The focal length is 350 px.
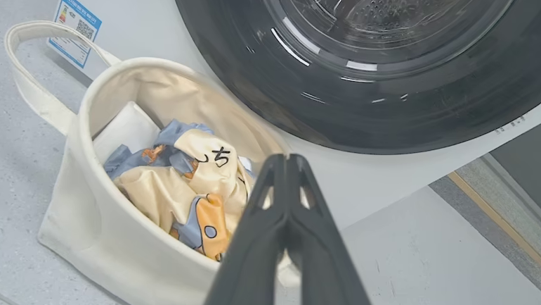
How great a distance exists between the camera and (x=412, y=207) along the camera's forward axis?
1.077 m

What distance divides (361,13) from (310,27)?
0.070 m

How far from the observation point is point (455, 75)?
1.277ft

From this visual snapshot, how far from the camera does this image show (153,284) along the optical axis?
430mm

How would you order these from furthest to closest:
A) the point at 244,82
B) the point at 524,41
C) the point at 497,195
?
the point at 497,195 → the point at 244,82 → the point at 524,41

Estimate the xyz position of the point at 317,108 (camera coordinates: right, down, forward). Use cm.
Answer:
(6.5, -6.0, 46.3)

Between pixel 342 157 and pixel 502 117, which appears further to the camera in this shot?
pixel 342 157

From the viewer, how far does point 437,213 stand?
1.160 metres

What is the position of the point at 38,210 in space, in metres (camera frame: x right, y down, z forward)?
(-0.316, 0.079, 0.494)

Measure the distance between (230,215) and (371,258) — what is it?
54.8 cm

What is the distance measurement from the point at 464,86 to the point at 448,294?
2.654 feet

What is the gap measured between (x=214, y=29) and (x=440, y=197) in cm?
109.7

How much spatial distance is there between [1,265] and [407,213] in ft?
3.148

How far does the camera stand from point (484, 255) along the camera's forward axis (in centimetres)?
122.1

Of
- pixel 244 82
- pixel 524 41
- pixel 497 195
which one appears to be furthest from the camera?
pixel 497 195

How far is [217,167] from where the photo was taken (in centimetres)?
41.7

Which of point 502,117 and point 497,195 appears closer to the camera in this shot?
point 502,117

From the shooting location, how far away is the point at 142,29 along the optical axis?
509 millimetres

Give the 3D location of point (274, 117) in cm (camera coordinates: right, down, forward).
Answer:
(0.6, -4.9, 48.9)

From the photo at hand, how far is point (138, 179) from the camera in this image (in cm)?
36.7

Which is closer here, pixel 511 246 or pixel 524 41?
pixel 524 41

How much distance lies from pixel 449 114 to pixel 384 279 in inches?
22.11

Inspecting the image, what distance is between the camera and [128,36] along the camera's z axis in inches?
20.74
